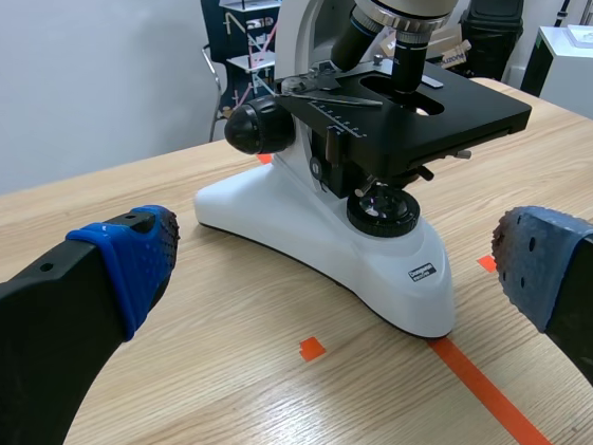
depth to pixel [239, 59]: 1.3 metres
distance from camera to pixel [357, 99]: 0.3 metres
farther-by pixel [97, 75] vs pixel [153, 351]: 1.0 metres
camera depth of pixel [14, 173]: 1.4 metres
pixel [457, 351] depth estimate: 0.3 metres
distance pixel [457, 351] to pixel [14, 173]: 1.5 metres
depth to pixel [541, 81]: 2.0 metres
